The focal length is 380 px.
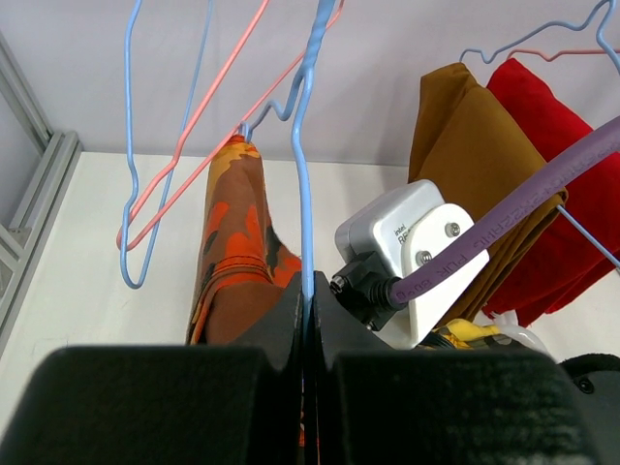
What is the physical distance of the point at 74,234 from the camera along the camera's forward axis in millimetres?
619

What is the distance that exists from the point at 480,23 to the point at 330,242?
43.2 centimetres

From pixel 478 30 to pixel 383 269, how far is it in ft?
2.08

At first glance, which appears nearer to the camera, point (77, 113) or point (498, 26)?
point (498, 26)

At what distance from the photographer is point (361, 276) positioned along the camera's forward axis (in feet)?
0.44

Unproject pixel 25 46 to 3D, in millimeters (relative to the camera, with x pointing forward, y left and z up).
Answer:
(589, 449, 286)

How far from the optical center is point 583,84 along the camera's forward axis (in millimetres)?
703

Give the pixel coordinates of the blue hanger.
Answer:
(302, 194)

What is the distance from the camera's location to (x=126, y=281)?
56.4 centimetres

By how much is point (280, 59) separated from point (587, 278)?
552 millimetres

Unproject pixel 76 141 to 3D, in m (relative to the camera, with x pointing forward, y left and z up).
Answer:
(0.720, 0.454, 0.167)

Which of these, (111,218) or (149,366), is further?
(111,218)

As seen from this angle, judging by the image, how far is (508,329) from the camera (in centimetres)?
47.9

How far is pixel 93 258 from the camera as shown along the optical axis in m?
0.60

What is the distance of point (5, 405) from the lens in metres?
0.46

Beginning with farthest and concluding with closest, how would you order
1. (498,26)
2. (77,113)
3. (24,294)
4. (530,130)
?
(77,113), (498,26), (24,294), (530,130)

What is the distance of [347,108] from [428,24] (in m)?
0.19

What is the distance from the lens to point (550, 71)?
677mm
